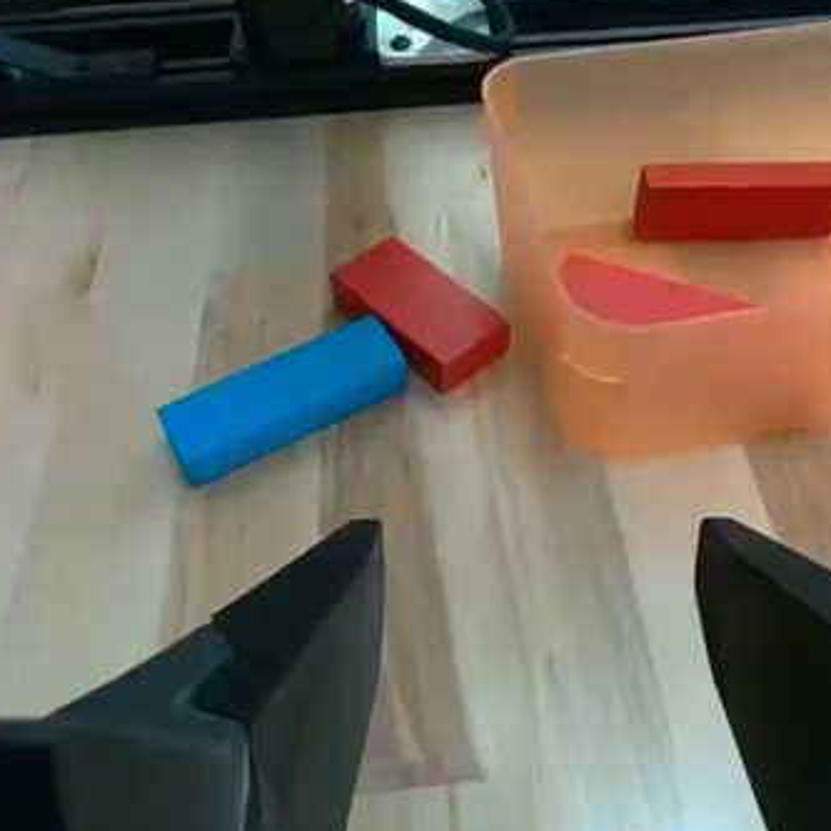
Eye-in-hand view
If a laser pointer held at the blue block @ (245, 415) put its dot on the red block @ (452, 330), in which direction across the image was it shining, right or left? -> right
From the camera's view, which of left or right makes the statement 'the red block @ (452, 330) lies to the ___ of the blue block @ (245, 415)' untrue? -> left
